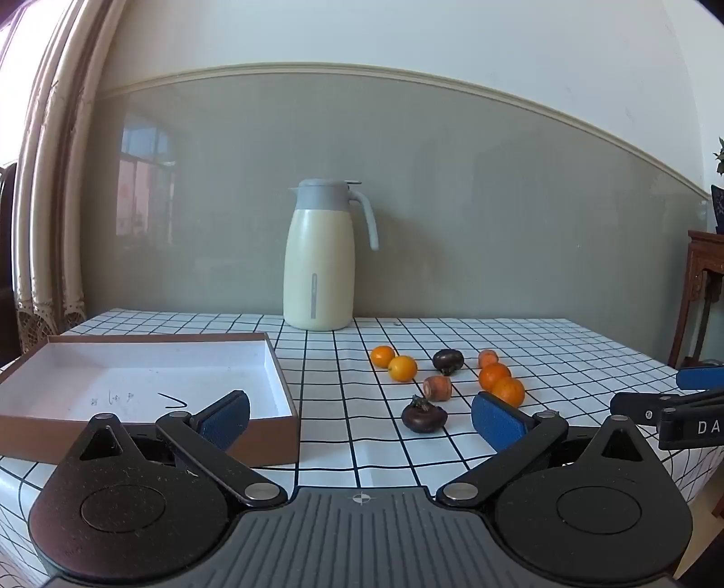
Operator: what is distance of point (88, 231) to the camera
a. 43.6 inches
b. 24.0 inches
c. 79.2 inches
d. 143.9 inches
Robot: b.
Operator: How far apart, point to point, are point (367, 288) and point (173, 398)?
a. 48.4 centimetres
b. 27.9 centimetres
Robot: a.
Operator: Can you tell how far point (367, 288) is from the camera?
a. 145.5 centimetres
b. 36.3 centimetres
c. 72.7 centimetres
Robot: c.
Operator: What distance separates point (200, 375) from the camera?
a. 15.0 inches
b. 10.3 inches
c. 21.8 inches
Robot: a.
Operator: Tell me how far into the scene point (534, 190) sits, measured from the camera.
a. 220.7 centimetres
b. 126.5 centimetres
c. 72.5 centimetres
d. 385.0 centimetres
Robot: c.
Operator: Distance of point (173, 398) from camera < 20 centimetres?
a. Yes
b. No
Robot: b.
